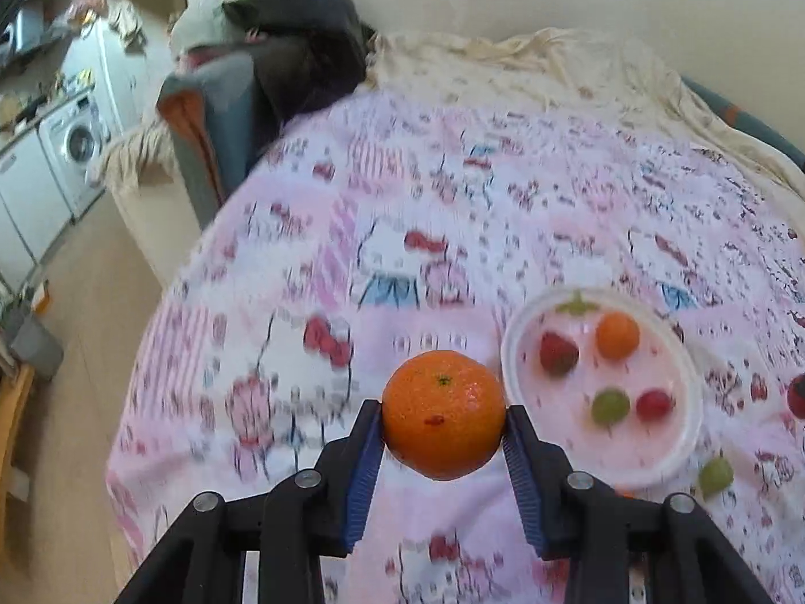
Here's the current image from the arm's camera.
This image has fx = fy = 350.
[INFO] grip width for the strawberry located at (559, 352): 34 mm.
